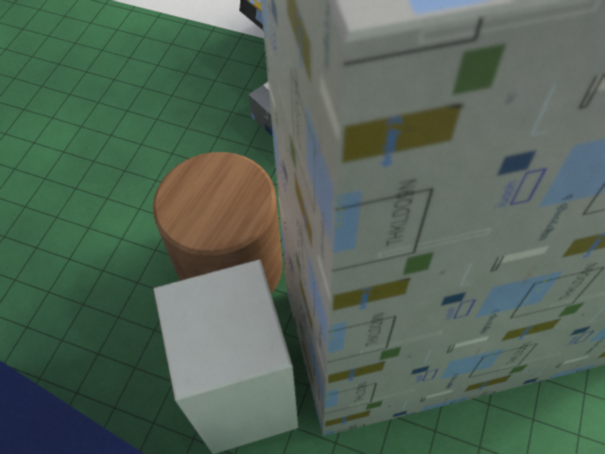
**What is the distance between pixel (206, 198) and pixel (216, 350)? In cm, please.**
7.5 cm

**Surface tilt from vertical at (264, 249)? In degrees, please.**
0°

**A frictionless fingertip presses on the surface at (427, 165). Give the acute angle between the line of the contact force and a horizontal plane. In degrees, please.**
0°

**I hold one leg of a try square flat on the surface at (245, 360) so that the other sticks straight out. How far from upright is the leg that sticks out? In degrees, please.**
0°

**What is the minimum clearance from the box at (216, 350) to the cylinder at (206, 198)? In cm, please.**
1.8 cm

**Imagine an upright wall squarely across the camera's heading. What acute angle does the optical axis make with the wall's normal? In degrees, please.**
59°

